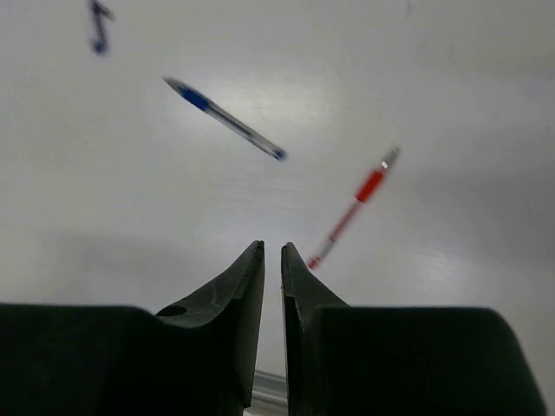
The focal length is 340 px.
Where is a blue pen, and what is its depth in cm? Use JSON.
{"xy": [203, 103], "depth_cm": 31.6}
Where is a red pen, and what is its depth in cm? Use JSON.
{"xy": [375, 178], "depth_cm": 29.2}
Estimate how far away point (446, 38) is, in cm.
24.9
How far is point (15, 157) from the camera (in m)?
0.416
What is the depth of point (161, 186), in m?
0.362
